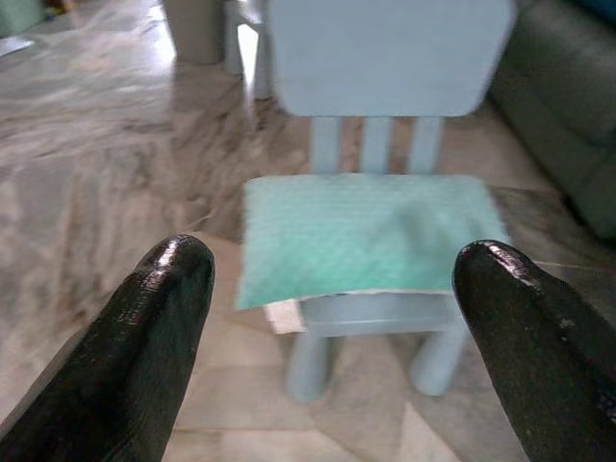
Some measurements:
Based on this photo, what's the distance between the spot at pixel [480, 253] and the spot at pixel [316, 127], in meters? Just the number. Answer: 0.559
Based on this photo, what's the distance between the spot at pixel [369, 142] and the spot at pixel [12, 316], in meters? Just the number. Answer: 0.819
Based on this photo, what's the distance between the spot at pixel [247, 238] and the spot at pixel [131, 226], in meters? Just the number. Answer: 0.566
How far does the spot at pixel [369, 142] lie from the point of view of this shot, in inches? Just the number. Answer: 25.6
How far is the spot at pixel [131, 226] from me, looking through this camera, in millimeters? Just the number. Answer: 995
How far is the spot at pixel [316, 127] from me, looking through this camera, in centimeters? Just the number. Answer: 62.4
